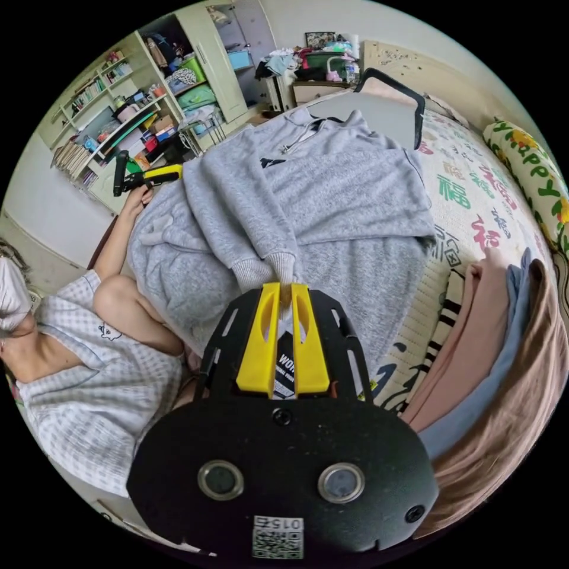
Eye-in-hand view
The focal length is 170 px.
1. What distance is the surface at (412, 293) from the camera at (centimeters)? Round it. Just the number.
20
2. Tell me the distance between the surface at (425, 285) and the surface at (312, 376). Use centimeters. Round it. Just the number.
26
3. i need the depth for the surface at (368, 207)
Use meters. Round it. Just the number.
0.24
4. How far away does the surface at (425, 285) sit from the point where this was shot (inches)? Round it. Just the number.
8
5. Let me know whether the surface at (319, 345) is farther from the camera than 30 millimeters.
Yep
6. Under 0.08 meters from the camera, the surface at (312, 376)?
Yep
